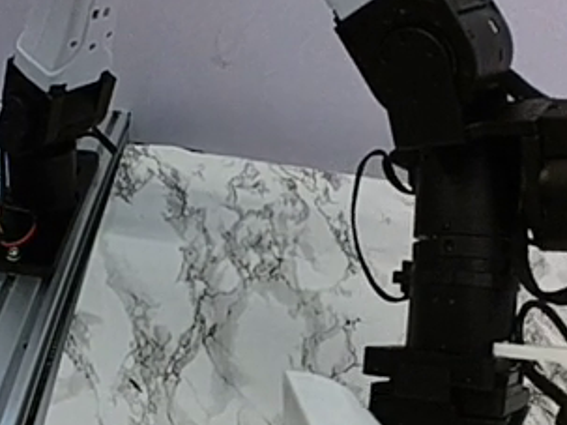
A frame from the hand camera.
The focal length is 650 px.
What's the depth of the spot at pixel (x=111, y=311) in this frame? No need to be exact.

~0.47 m

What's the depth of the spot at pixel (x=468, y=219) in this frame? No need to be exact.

~0.29 m

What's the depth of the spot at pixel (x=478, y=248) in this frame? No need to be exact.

~0.29 m

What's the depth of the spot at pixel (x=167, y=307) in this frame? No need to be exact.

~0.49 m

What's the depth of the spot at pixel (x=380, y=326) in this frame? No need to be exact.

~0.52 m

